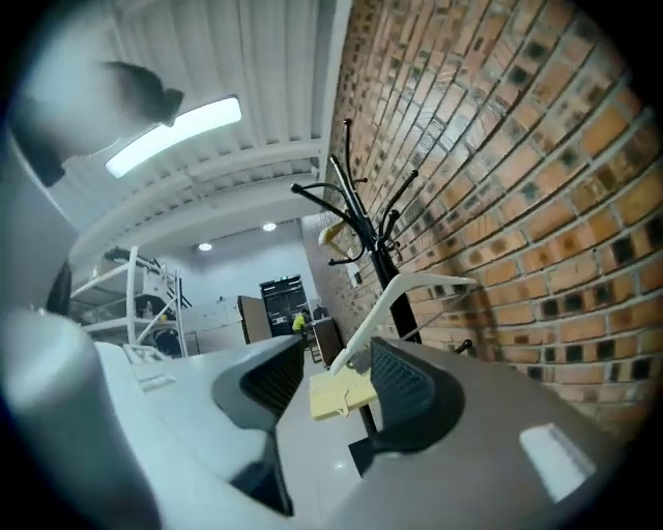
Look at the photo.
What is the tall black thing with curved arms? A coat rack
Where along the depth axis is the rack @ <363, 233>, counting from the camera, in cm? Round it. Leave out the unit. 40
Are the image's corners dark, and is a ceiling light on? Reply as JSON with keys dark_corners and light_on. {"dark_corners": true, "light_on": true}
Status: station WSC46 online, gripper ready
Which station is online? WSC46
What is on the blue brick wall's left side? The brick wall isn't blue; it's orange-brown.
